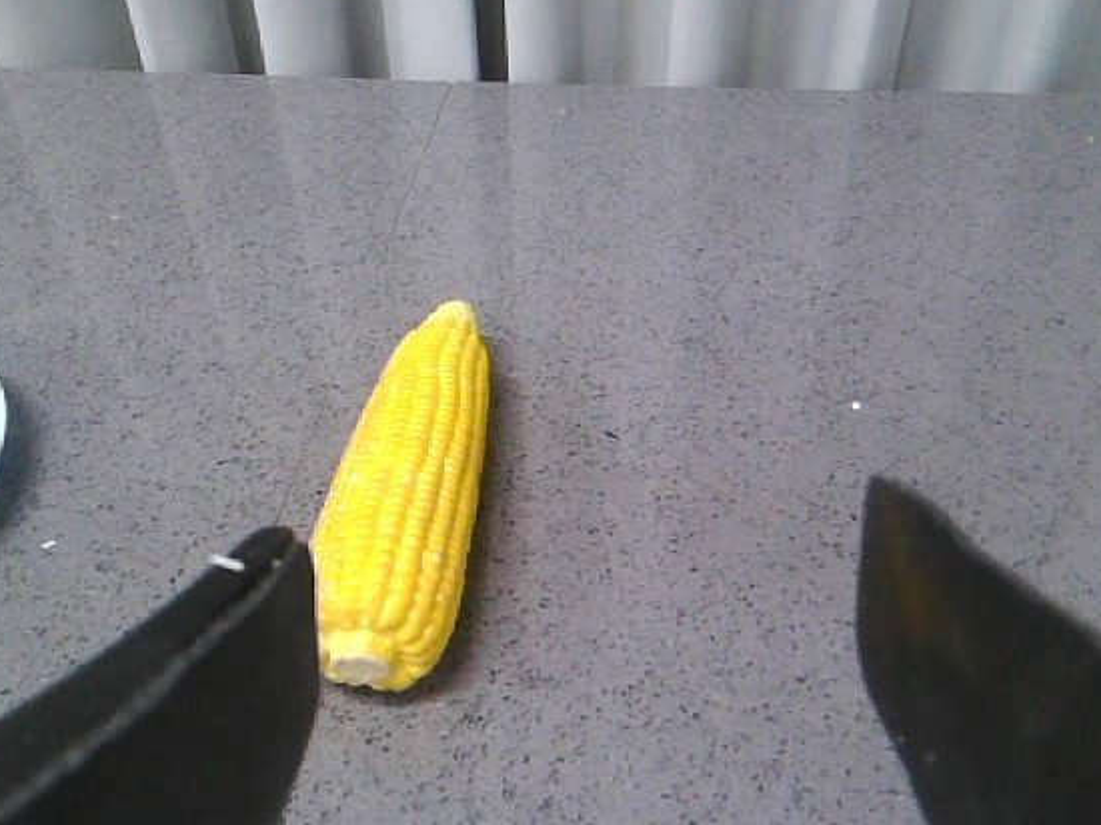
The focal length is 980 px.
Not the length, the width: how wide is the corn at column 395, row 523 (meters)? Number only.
0.048

